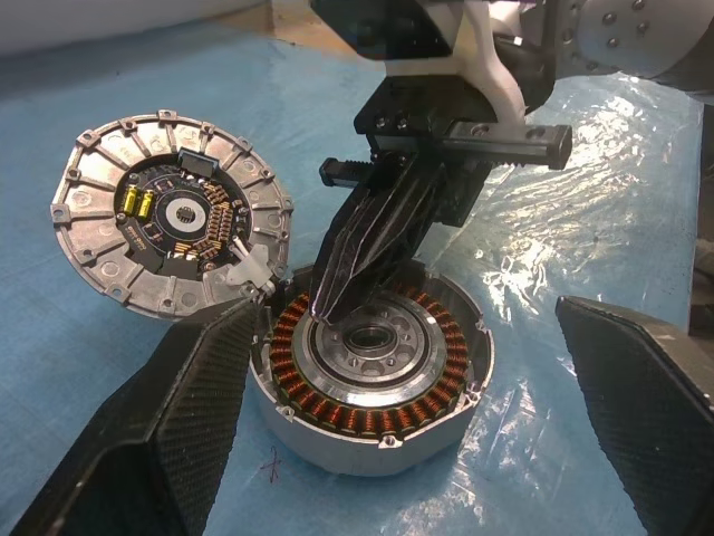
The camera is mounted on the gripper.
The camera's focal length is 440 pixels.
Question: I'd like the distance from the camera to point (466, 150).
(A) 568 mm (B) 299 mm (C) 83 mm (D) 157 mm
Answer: D

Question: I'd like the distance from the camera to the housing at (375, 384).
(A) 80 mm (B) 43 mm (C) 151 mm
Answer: C

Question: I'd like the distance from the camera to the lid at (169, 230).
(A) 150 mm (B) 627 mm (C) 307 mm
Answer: A

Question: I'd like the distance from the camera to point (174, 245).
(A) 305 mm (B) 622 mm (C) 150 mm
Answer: C

